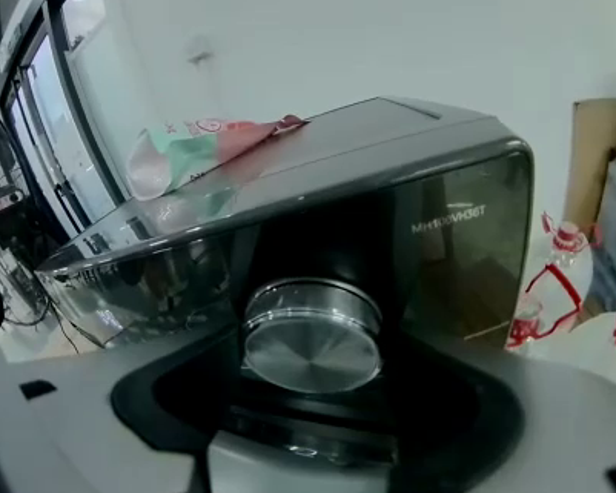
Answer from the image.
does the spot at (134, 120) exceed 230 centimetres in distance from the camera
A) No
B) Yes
A)
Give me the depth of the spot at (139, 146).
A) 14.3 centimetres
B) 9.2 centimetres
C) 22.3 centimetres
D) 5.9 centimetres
C)
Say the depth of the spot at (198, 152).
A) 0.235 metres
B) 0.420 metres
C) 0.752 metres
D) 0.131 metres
A)
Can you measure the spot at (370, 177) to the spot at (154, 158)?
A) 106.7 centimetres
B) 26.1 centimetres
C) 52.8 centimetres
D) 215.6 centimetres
B)
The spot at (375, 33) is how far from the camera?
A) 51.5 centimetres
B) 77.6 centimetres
A)
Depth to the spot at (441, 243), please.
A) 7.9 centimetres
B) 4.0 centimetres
A)
